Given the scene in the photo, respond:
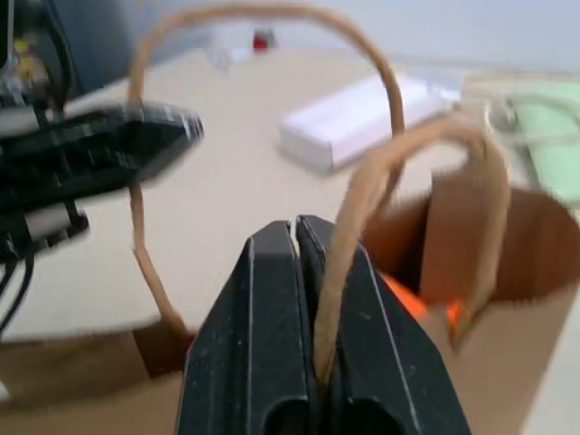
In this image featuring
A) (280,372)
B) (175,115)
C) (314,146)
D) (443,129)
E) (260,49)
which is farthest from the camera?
(260,49)

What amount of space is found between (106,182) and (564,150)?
436mm

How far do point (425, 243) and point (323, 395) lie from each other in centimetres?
18.2

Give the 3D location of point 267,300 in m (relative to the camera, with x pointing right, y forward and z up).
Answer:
(-0.003, 0.067, -0.011)

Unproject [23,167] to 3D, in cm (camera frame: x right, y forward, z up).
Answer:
(-8.8, 15.8, 1.7)

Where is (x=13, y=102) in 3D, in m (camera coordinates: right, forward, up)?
(-0.099, 0.170, 0.041)

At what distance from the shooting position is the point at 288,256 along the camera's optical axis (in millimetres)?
76

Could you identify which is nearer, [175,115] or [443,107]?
[175,115]

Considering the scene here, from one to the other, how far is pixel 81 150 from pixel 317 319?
0.398 ft

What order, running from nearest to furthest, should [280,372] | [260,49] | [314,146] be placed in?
1. [280,372]
2. [314,146]
3. [260,49]

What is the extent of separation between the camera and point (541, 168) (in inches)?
17.86

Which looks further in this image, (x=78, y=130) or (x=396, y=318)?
(x=78, y=130)

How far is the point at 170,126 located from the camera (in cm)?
14.8

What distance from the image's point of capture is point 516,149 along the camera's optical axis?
0.48 m

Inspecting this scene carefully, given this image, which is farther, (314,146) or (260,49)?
(260,49)

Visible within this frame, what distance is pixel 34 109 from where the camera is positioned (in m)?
0.17

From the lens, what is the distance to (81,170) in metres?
0.16

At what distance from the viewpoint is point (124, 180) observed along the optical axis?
156 mm

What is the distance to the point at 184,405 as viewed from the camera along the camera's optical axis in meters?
0.06

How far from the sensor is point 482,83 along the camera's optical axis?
23.44 inches

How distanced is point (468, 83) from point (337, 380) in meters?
0.61

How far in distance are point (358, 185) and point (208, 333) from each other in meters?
0.03
